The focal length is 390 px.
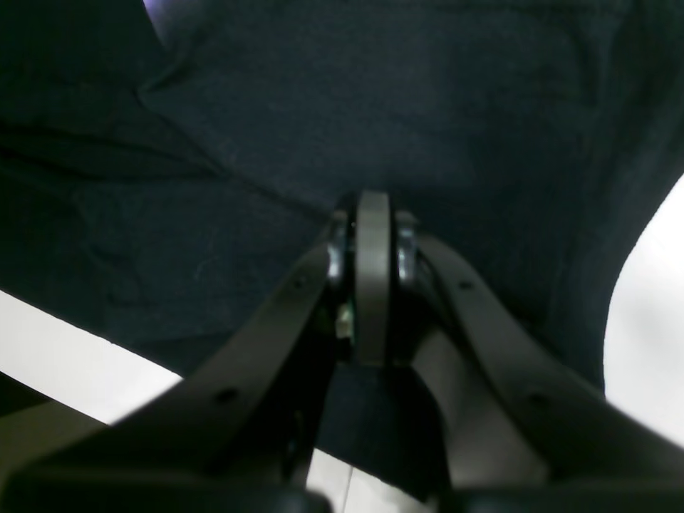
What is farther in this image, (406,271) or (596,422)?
(406,271)

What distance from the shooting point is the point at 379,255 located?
0.097 meters

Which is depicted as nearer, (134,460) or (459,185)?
(134,460)

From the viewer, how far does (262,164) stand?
0.165m

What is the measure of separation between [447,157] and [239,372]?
0.388ft

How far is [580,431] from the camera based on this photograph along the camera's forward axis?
0.049 meters

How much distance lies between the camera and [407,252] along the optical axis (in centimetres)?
9.8

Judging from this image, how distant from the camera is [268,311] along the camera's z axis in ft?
0.266

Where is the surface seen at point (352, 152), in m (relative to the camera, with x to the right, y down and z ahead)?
(0.005, -0.042, 0.158)

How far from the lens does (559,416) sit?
0.171 ft

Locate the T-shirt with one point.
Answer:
(387, 92)

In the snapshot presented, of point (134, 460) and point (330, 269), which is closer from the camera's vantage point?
point (134, 460)

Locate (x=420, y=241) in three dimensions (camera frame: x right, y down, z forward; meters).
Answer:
(0.020, -0.004, 0.100)

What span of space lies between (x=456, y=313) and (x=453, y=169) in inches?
3.56

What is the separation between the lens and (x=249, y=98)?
0.164 metres

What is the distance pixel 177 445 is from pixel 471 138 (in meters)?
0.139

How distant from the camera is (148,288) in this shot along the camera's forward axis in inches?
7.08
